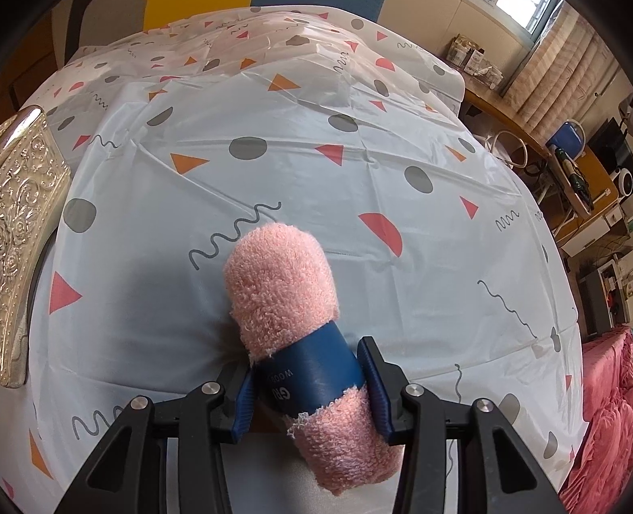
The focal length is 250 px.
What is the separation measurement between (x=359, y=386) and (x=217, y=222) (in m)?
0.12

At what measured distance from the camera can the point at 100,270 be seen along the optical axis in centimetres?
11.1

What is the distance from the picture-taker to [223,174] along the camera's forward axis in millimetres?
164

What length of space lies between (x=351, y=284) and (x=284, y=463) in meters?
0.11

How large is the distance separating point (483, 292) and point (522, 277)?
8.1 cm

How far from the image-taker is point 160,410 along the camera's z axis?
60 mm

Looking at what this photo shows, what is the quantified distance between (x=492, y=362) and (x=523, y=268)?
4.96 inches

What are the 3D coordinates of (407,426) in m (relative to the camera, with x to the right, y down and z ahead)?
(0.029, 0.052, 0.059)

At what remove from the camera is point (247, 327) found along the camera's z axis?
92 mm

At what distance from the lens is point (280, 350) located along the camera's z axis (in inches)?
3.37

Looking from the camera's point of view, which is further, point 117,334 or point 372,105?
point 372,105

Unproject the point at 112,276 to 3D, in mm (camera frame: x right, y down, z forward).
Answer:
(-124, 9, 112)

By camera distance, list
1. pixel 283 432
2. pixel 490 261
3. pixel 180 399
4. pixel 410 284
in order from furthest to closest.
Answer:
1. pixel 490 261
2. pixel 410 284
3. pixel 283 432
4. pixel 180 399

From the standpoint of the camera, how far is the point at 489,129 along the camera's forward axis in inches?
22.39

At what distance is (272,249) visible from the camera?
0.10 metres

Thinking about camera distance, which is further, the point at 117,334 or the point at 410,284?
the point at 410,284

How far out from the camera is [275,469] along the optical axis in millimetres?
87
